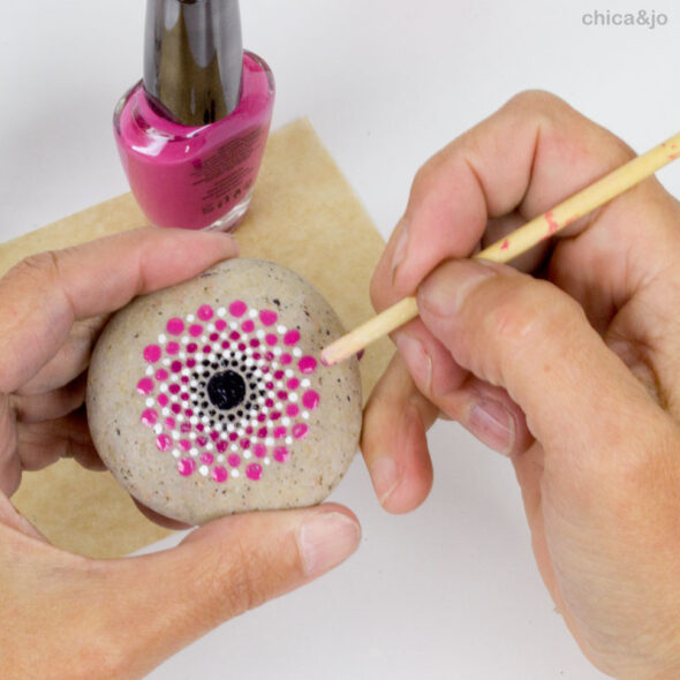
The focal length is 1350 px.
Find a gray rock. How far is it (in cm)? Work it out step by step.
Pixel: (224, 394)
Endpoints: (88, 413), (357, 376)
Span in the image = √((357 − 88)² + (413 − 376)²) = 272 px
Physical span ≈ 6.8 cm
Depth = focal length × physical span / span in the image = 1350 × 6.8 / 272 = 33.8 cm
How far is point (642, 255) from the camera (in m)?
0.349
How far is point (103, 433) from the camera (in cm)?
34.0
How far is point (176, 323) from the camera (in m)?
0.340
